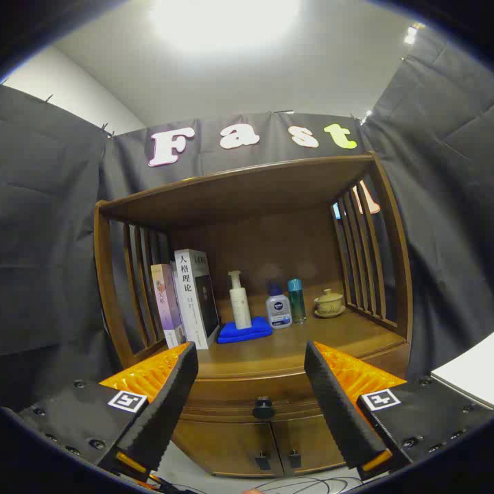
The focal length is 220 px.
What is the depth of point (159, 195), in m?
0.385
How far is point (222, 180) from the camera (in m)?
0.378
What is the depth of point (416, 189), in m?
1.014
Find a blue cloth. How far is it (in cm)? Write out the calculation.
Location: (232, 335)
Opposite edges: (218, 335), (269, 325)
Apparent span = √((269 - 218)² + (335 - 325)²) = 52 px
Physical span ≈ 12.7 cm
Distance = focal length × physical span / apparent span = 220 × 12.7 / 52 = 53.7 cm
